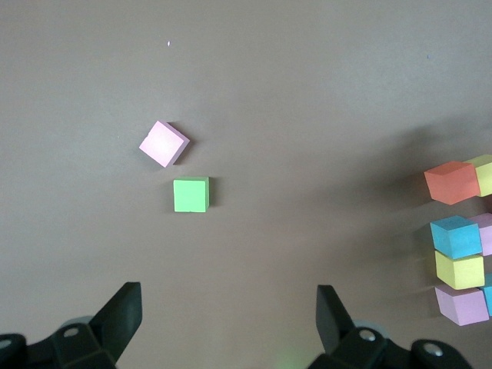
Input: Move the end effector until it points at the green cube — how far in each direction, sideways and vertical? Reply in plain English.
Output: It needs 9.5 cm left and 1.1 cm up.
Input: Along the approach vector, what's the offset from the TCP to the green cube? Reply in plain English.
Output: 39.6 cm.
